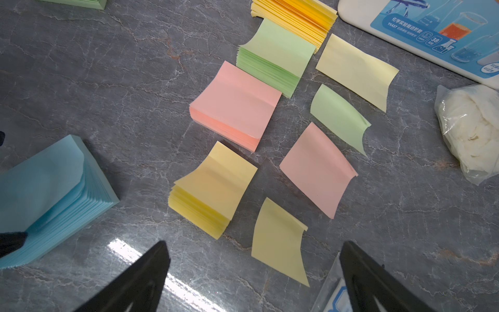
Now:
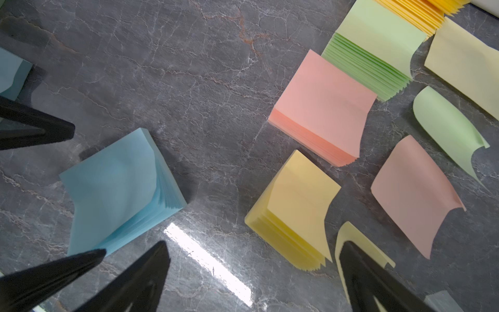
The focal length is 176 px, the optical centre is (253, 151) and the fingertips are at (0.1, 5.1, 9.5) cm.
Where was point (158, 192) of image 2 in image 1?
[82, 185]
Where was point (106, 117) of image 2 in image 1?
[38, 128]
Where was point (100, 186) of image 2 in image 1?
[23, 188]
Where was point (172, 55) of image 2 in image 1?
[105, 71]
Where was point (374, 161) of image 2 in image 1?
[287, 146]
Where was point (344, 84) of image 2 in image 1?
[255, 86]
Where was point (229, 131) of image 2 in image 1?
[159, 132]
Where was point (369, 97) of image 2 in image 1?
[276, 95]
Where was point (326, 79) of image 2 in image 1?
[240, 83]
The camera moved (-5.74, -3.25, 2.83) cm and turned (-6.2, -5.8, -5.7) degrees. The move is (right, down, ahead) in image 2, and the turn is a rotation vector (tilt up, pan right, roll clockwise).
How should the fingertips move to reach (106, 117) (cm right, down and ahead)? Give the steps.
Match in image 1: (38, 128)
Lens distortion: small
With the camera's turn undone = (38, 128) rotated by (6.2, 5.8, 5.7) degrees = (77, 93)
Disparity in x = 77 - 106 = -29 px
Pixels from centre = 77 - 253 = -176 px
Depth = (focal length · move right - pixels from centre · move ahead) / disparity = (176 · (-5.74) - (-176) · 2.83) / (-29) = (-1010.24 - (-498.08)) / (-29) = -512.16 / (-29) = 17.7 cm
Right of the camera ≈ -14.9 cm
Down from the camera ≈ -3.2 cm
Offset = (right, down, depth) - fingertips = (-14.9, -3.2, 17.7) - (0.1, 5.1, 9.5) = (-15.0, -8.3, 8.2) cm
Between the fingers? no
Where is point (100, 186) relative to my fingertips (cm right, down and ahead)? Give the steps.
Match in image 1: (23, 188)
Lens distortion: small
With the camera's turn undone = (23, 188) rotated by (6.2, 5.8, 5.7) degrees = (66, 146)
Disparity in y = 146 - 186 = -40 px
Pixels from centre = 146 - 151 = -5 px
Depth = (focal length · move down - pixels from centre · move ahead) / disparity = (176 · (-3.25) - (-5) · 2.83) / (-40) = (-572 - (-14.15)) / (-40) = -557.85 / (-40) = 13.9 cm
Right of the camera ≈ -12.2 cm
Down from the camera ≈ 2.6 cm
Offset = (right, down, depth) - fingertips = (-12.2, 2.6, 13.9) - (0.1, 5.1, 9.5) = (-12.3, -2.5, 4.4) cm
Between the fingers? no
